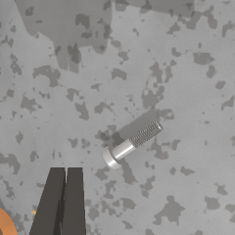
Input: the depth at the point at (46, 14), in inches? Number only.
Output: 9.0
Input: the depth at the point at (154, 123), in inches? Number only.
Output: 7.8
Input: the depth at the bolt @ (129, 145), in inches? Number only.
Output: 8.0
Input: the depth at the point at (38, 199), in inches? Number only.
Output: 9.4
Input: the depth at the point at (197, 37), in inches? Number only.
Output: 7.8
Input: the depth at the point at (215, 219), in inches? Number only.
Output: 7.9
